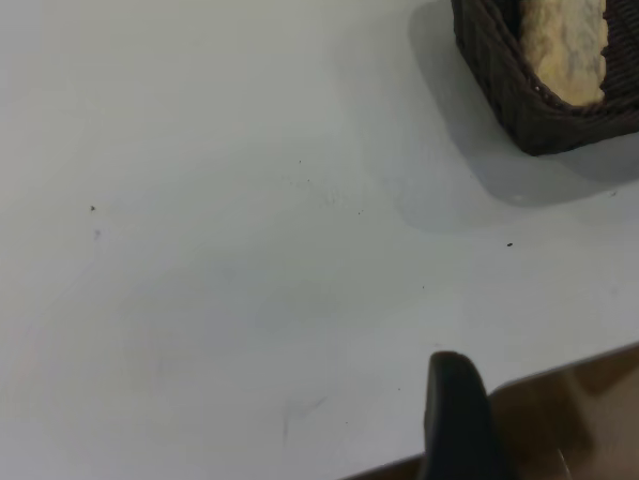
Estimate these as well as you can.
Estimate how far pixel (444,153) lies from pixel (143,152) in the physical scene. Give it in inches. Just about 8.9 inches.
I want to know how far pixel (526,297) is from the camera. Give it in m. 0.440 metres, roughly.
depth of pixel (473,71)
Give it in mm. It's roughly 510 millimetres from the lens.
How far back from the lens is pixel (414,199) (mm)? Pixel (414,199) sits about 474 millimetres away.
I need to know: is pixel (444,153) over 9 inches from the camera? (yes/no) yes
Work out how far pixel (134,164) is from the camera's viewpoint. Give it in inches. Around 19.5 inches.
